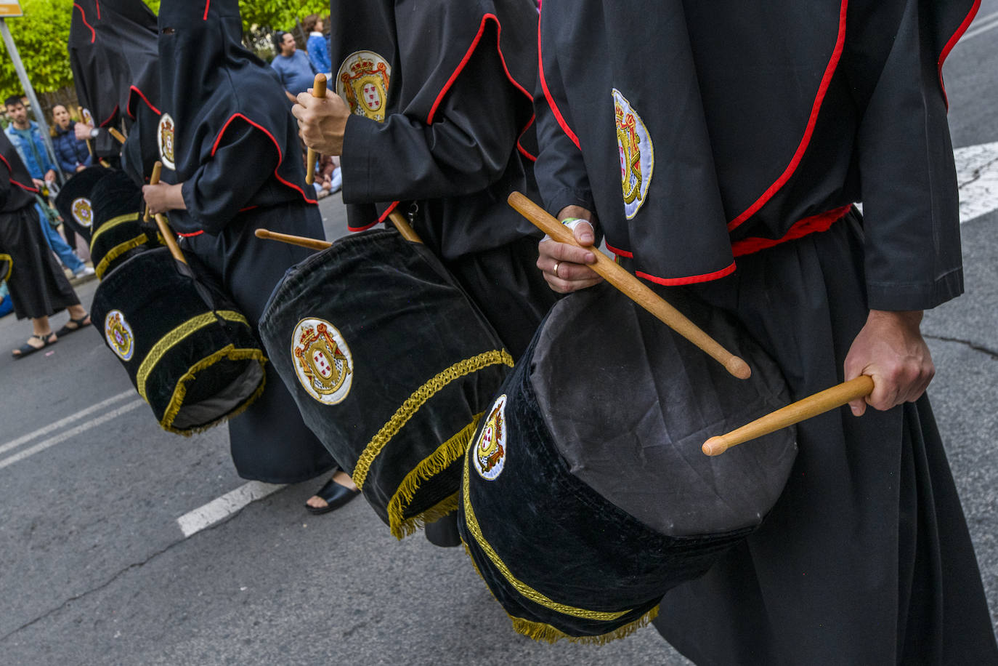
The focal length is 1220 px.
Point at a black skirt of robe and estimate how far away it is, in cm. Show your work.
Position in the image: (250, 289)
Edges: (253, 209), (280, 482)
Span in pixels = √((280 − 253)² + (482 − 209)²) = 274 px
True span ≈ 68.0 cm
Depth = focal length × true span ÷ span in pixels = 1220 × 68.0 ÷ 274 = 302.8 cm
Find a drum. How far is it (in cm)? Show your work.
Position in the image: (617, 467)
Edges: (512, 619), (722, 313)
Span in pixels = √((722 − 512)² + (619 − 313)²) = 371 px
True span ≈ 46.4 cm
Depth = focal length × true span ÷ span in pixels = 1220 × 46.4 ÷ 371 = 152.6 cm
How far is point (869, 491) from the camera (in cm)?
156.8
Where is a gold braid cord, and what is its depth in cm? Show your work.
Position in the image: (418, 403)
Edges: (350, 475), (504, 350)
Span in pixels = √((504 − 350)² + (475 − 350)²) = 198 px
True span ≈ 31.2 cm
Depth = focal length × true span ÷ span in pixels = 1220 × 31.2 ÷ 198 = 192.2 cm
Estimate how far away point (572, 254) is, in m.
1.557
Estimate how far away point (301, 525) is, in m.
3.131
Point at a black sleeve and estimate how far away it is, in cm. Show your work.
Position in the image: (436, 143)
Edges: (344, 193), (522, 93)
Span in pixels = √((522 − 344)² + (193 − 93)²) = 204 px
True span ≈ 33.3 cm
Depth = focal length × true span ÷ span in pixels = 1220 × 33.3 ÷ 204 = 199.1 cm
